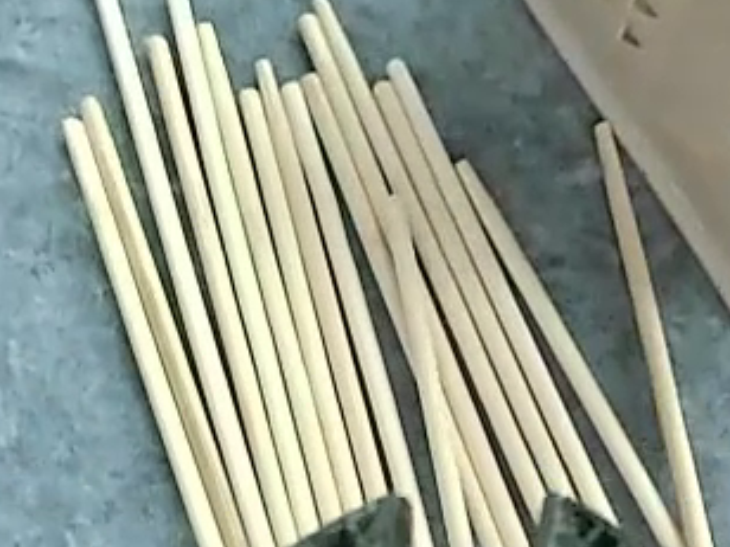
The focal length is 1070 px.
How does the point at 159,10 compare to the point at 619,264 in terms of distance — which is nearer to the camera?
the point at 619,264

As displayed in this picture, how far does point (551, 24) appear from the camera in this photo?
0.290 m

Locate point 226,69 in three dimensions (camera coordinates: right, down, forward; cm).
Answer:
(-3.6, -5.4, 29.1)

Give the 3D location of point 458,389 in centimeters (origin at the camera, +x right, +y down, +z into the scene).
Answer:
(2.3, 2.9, 26.2)

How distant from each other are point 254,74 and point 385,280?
0.067 m

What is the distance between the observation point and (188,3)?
29.5 cm

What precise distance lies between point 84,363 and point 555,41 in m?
0.149

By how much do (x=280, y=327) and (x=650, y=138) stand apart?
0.106m

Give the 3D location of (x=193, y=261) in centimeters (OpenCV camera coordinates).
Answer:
(-4.3, -0.3, 27.8)

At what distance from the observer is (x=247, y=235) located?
0.276 m

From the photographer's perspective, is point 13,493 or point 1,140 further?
point 1,140

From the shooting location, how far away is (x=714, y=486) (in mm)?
259

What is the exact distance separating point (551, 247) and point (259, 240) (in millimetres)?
75

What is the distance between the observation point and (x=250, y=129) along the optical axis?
0.935ft

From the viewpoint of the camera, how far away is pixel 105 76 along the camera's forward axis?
293 millimetres

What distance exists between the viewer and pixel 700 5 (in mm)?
216

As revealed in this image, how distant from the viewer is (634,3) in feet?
0.796

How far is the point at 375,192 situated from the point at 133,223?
6.1cm

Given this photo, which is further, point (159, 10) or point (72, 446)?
point (159, 10)

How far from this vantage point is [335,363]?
0.875ft

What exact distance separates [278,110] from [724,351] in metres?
0.132
